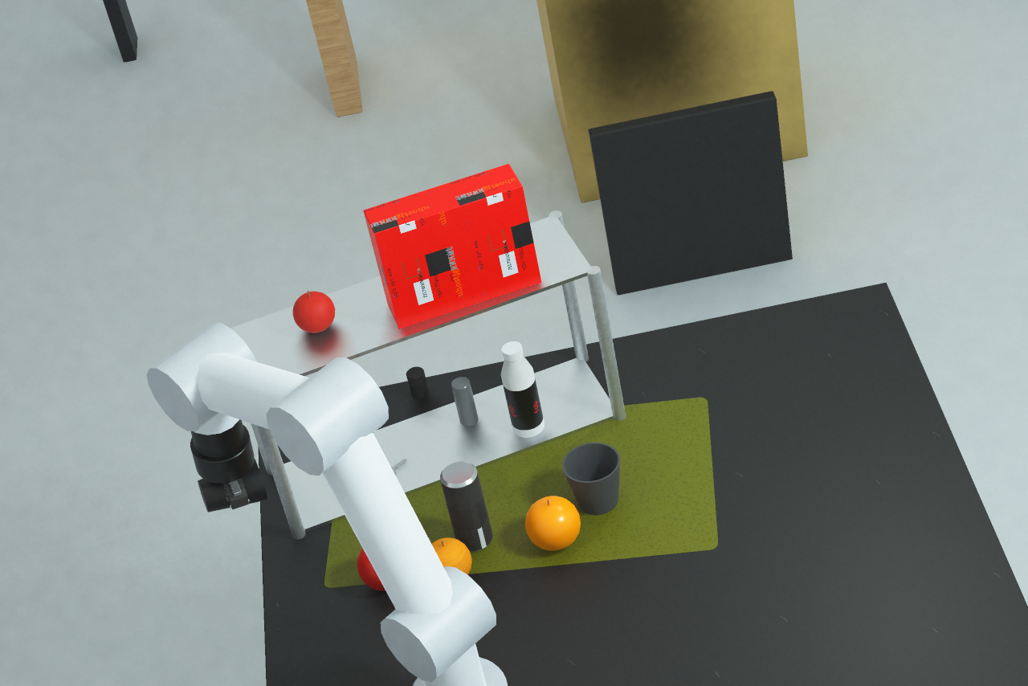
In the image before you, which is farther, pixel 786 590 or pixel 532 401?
pixel 532 401

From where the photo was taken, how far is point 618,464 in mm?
2930

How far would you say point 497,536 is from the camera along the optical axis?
2.97 meters

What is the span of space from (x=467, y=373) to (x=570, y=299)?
0.732 feet

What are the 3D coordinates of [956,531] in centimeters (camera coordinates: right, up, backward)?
(60.4, -25.7, -282.9)

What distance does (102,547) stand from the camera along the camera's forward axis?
4490 mm

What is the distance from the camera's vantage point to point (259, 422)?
2.58 m

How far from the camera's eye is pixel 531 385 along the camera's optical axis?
10.035 ft

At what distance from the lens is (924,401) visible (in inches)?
119.66

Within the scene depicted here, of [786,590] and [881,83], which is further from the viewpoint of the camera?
[881,83]

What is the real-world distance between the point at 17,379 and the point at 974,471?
2.28 m

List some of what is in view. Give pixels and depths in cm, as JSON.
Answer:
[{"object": "can", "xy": [467, 505], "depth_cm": 289.1}, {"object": "cylinder", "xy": [418, 382], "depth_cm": 321.1}]

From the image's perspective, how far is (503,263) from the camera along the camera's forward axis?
9.531ft

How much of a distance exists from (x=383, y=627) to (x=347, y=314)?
534 mm

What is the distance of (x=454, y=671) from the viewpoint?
2.63m

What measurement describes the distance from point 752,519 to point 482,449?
0.44 meters

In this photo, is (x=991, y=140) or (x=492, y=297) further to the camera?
(x=991, y=140)

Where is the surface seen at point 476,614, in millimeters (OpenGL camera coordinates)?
(-47, -341, -2600)
